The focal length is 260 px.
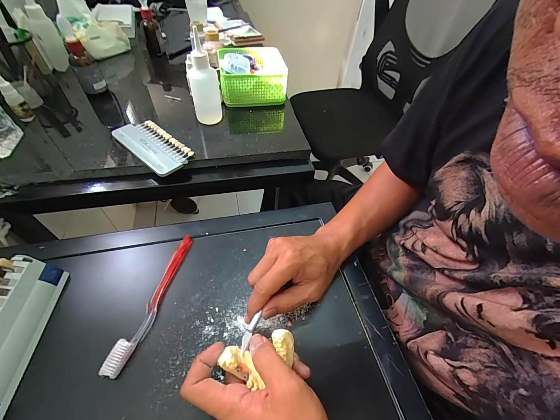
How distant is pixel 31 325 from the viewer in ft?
0.994

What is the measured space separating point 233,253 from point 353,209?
0.199 metres

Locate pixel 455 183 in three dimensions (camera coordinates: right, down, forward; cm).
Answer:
(18.6, -2.8, 27.2)

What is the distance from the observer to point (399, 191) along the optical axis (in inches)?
16.95

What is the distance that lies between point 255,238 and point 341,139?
966mm

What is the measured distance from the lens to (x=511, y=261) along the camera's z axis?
0.229m

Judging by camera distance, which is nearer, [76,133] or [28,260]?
[28,260]

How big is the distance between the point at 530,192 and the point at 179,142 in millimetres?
448

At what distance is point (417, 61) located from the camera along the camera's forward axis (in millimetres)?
1134

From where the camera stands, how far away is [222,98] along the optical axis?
0.542 metres

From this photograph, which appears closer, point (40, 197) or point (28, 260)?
point (28, 260)

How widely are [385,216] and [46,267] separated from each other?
489mm

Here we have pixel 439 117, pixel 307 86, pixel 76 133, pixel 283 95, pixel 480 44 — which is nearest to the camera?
pixel 480 44

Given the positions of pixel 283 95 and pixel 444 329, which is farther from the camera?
pixel 283 95

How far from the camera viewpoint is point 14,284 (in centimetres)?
29.9

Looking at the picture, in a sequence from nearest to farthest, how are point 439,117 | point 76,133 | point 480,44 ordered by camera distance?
point 480,44, point 439,117, point 76,133

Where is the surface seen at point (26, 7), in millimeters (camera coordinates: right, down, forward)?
(-537, -430, 545)

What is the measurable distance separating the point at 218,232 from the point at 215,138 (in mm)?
175

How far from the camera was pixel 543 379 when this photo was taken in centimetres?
20.5

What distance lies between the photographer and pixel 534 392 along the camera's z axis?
0.669ft

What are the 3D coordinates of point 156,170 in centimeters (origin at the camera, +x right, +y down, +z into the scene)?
(-19.1, -6.1, 39.7)

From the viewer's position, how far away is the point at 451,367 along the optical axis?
273mm

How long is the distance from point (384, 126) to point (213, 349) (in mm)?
1255
